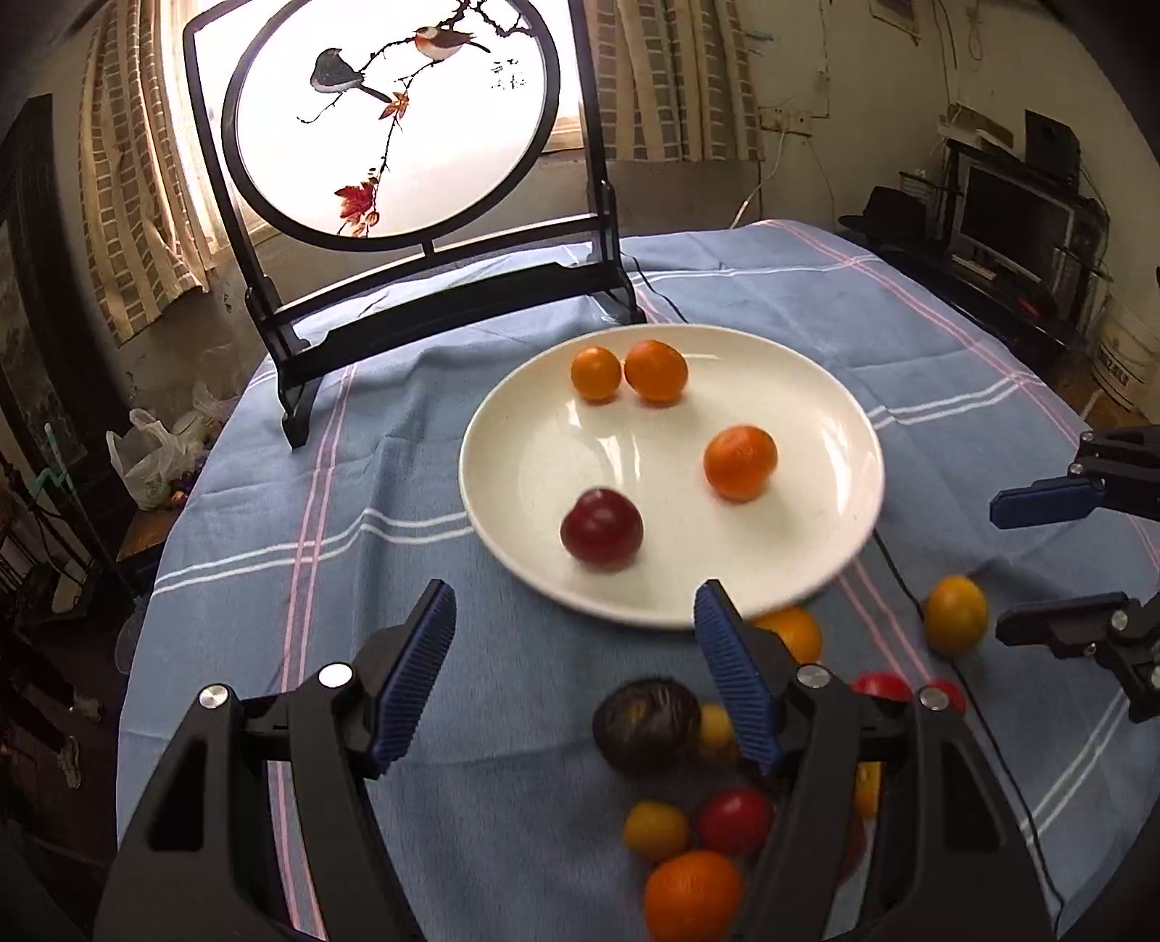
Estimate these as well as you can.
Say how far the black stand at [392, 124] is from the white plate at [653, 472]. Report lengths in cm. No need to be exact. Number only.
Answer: 36
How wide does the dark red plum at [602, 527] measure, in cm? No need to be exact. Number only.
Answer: 4
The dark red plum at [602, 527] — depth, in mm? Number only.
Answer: 204
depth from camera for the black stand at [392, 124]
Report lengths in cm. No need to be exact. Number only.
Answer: 26
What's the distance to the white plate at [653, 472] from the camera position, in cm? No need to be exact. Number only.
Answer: 27
